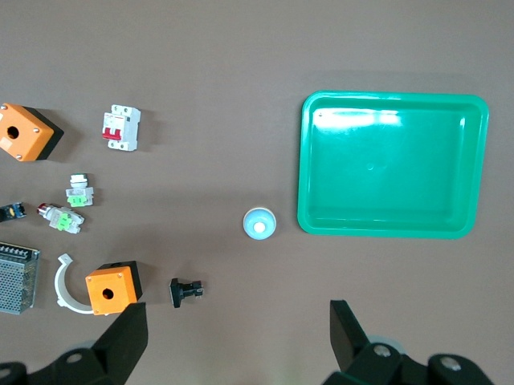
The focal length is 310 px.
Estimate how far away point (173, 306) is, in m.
0.607
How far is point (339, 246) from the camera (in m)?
0.617
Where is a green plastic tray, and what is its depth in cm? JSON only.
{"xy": [391, 160], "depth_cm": 58.9}
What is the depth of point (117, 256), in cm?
63.2
